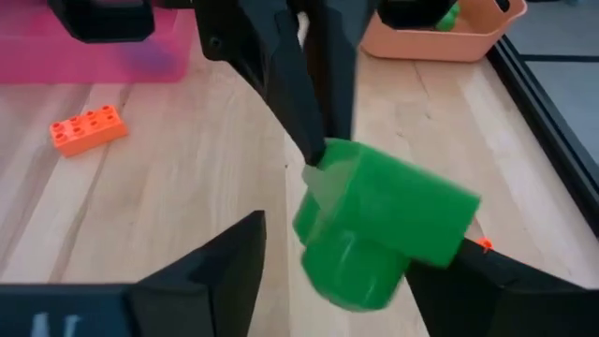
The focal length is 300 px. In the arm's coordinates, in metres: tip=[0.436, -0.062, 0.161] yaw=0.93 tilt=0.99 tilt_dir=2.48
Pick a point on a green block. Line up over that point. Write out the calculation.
Green block: pixel (384, 215)
Going straight down, the gripper lands at: (330, 221)
Offset right in the picture: about 0.007 m
Offset up in the picture: about -0.019 m
Picture right, in the arm's axes = (cos(yaw), sin(yaw)) = (cos(0.93), sin(0.93)) = (0.598, 0.802)
Picture up, in the arm's axes = (-sin(yaw), cos(yaw)) = (-0.802, 0.598)
Move = offset right * picture right + offset up * picture up = 0.007 * (0.598, 0.802) + (-0.019) * (-0.802, 0.598) = (0.019, -0.006) m
New position = tip + move = (0.436, -0.062) + (0.019, -0.006) = (0.455, -0.068) m
Distance to move = sqrt(0.019^2 + (-0.006)^2) = 0.01992 m
Lined up before the move (within 0.02 m)? 0.01992 < 0.02, so yes
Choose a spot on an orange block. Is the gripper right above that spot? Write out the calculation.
Orange block: pixel (90, 129)
Going straight down, the gripper lands at: (330, 221)
Offset right in the picture: about -0.222 m
Offset up in the picture: about 0.161 m
Picture right, in the arm's axes = (cos(yaw), sin(yaw)) = (cos(0.93), sin(0.93)) = (0.598, 0.802)
Picture up, in the arm's axes = (-sin(yaw), cos(yaw)) = (-0.802, 0.598)
Move = offset right * picture right + offset up * picture up = -0.222 * (0.598, 0.802) + 0.161 * (-0.802, 0.598) = (-0.262, -0.082) m
New position = tip + move = (0.436, -0.062) + (-0.262, -0.082) = (0.174, -0.144) m
Distance to move = sqrt((-0.262)^2 + (-0.082)^2) = 0.275 m
Lined up (within 0.02 m)? 0.275 >= 0.02, so no
